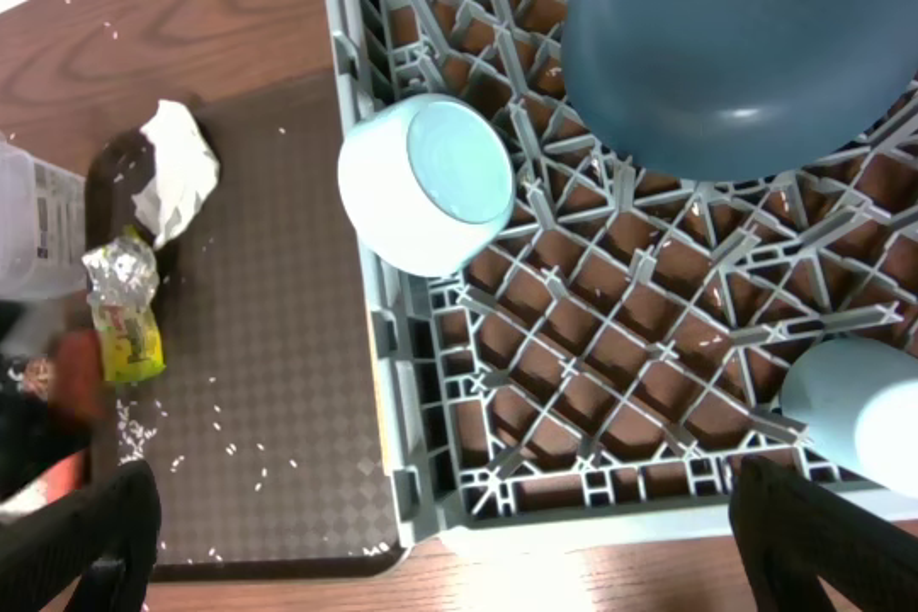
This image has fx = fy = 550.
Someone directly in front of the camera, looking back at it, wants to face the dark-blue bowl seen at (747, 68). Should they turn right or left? left
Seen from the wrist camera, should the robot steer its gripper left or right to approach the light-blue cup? right
